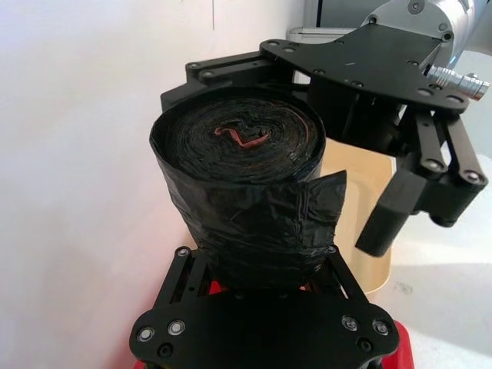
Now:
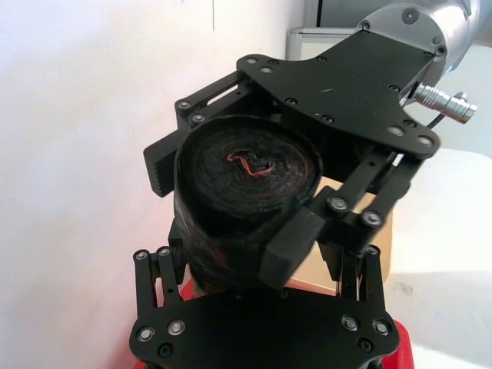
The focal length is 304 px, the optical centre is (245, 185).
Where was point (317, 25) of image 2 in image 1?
[317, 26]
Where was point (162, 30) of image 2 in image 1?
[162, 28]
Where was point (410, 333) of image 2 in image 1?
[410, 332]
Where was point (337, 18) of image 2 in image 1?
[337, 19]
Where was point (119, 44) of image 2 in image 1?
[118, 41]
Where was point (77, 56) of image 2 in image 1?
[76, 53]
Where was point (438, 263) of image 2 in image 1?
[438, 263]
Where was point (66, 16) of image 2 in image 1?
[65, 13]
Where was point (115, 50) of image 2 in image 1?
[114, 47]
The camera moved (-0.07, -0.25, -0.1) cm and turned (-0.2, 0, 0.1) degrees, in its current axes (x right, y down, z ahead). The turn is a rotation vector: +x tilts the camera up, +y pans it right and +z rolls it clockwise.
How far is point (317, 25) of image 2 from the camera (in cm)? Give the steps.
Match in image 1: (317, 26)
Lens distortion: small
Without the rotation = (317, 26) rotated by (0.2, 0, -0.1) degrees = (317, 25)
Parallax in x = 317 - 317 = 0 px, too small to triangulate
Depth: about 132.6 cm
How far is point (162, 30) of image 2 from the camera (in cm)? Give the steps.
Match in image 1: (162, 28)
Lens distortion: small
Without the rotation = (162, 28) rotated by (0.2, 0, -0.1) degrees = (162, 27)
Parallax in y = 27 - 30 = -3 px, too small to triangulate
Depth: about 32.7 cm
